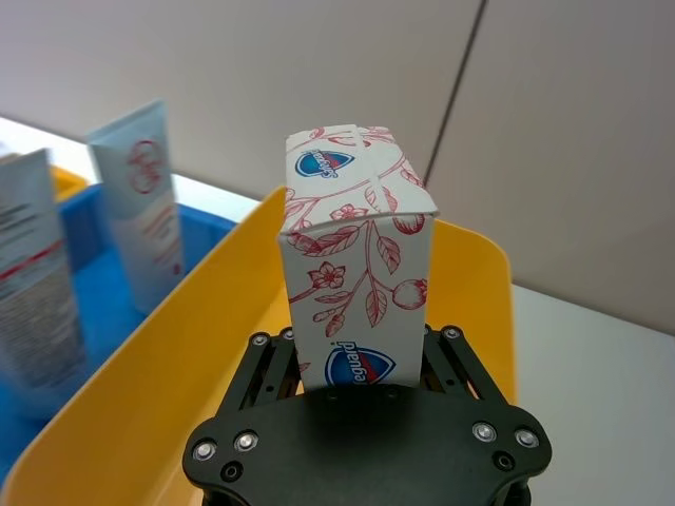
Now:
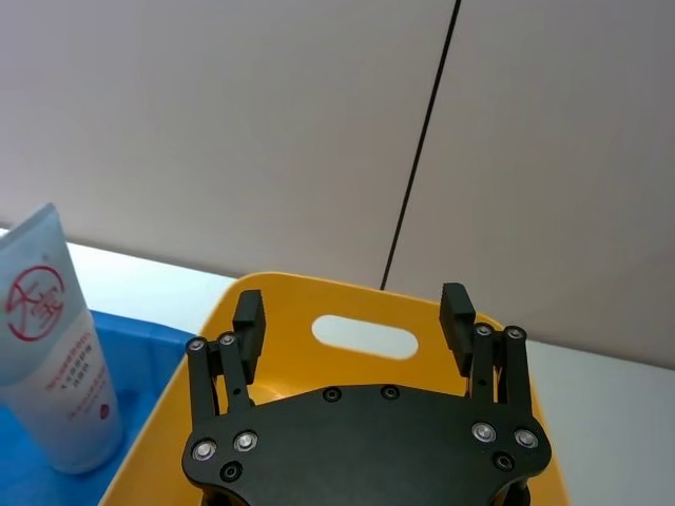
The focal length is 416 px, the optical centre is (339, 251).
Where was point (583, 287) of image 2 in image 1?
[588, 243]
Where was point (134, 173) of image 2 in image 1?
[211, 109]
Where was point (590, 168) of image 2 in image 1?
[597, 128]
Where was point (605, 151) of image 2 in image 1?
[612, 112]
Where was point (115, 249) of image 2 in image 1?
[188, 176]
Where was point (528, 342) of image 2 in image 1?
[533, 290]
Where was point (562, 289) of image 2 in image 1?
[568, 244]
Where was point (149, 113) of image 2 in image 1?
[228, 58]
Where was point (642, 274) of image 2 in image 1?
[643, 234]
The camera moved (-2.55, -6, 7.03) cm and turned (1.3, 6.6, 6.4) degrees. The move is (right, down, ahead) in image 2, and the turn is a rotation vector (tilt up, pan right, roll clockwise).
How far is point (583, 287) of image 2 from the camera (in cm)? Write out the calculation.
Same point in image 1: (588, 243)
Lens distortion: small
With the camera's turn undone = (588, 243) rotated by (-1.3, -6.6, -6.4) degrees = (525, 229)
Disparity in x = 525 - 583 = -58 px
Pixels from centre = 525 - 339 = 186 px
Depth = (focal length · move right - pixels from centre · move ahead) / disparity = (416 · (-2.55) - 186 · 7.03) / (-58) = (-1060.8 - 1307.58) / (-58) = -2368.38 / (-58) = 40.8 cm
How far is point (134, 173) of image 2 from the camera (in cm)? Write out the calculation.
Same point in image 1: (211, 109)
Lens distortion: small
With the camera's turn undone = (211, 109) rotated by (-1.3, -6.6, -6.4) degrees = (142, 132)
Disparity in y = 132 - 173 = -41 px
Pixels from centre = 132 - 251 = -119 px
Depth = (focal length · move down - pixels from centre · move ahead) / disparity = (416 · (-6) - (-119) · 7.03) / (-41) = (-2496 - (-836.57)) / (-41) = -1659.43 / (-41) = 40.5 cm
